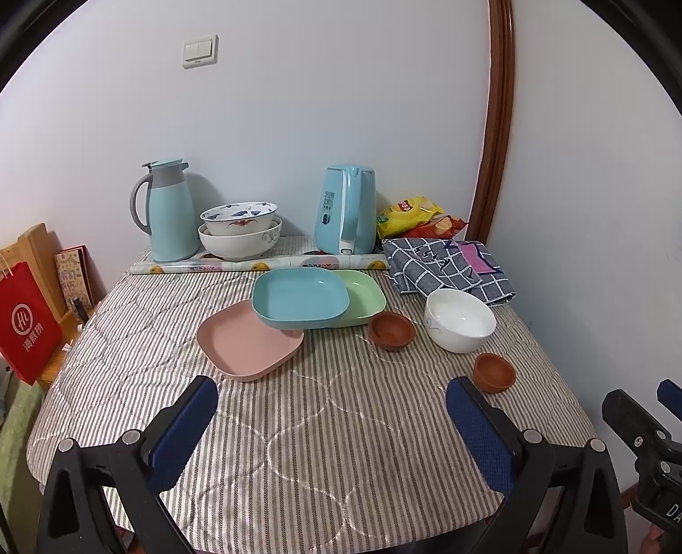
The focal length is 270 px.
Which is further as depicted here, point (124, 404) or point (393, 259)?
point (393, 259)

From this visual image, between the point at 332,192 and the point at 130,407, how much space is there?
54.5 cm

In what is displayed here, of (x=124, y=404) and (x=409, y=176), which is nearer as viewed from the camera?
(x=124, y=404)

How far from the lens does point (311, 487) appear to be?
215 millimetres

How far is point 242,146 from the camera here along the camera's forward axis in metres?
0.597

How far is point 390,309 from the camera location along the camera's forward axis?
0.484m

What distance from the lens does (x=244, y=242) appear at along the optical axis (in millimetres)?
524

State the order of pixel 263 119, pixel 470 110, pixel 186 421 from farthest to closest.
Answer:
pixel 470 110 → pixel 263 119 → pixel 186 421

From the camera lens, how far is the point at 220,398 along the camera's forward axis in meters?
0.293

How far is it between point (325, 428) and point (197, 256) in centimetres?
51.5

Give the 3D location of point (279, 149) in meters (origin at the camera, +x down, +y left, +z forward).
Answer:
(-0.322, 0.149, 0.619)

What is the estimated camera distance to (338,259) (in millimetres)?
572

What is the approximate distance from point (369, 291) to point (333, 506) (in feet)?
1.206

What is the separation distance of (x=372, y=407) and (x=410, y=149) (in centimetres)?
64.1

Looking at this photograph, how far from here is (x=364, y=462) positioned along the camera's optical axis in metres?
0.246

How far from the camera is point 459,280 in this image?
1.758ft

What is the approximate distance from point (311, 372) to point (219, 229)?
1.174 ft

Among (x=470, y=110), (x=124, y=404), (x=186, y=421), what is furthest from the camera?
(x=470, y=110)

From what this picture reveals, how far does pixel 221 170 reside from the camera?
24.18 inches

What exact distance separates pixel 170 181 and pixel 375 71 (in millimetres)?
558

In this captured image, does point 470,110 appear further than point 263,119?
Yes

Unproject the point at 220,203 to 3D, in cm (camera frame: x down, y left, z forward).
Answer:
(-19.9, 31.6, 65.6)

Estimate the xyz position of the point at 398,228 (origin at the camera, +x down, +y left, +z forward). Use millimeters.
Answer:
(-120, -141, 657)
